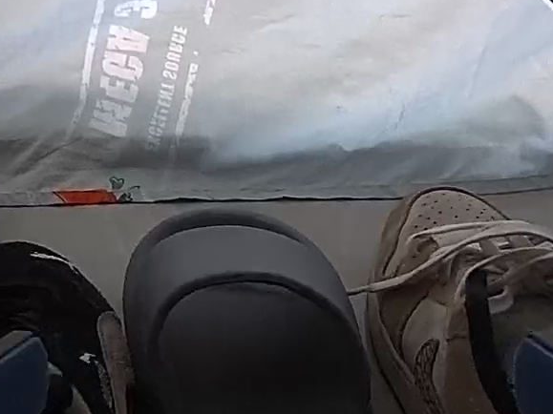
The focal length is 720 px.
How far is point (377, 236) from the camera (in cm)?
44.2
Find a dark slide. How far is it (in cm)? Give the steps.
Pixel: (250, 336)
Edges: (141, 400), (366, 359)
Span in the image = √((366 - 141)² + (400 - 359)²) = 229 px
Physical span ≈ 9.5 cm
Depth = focal length × physical span / span in the image = 720 × 9.5 / 229 = 29.9 cm
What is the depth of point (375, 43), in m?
0.446
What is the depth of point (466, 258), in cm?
29.8
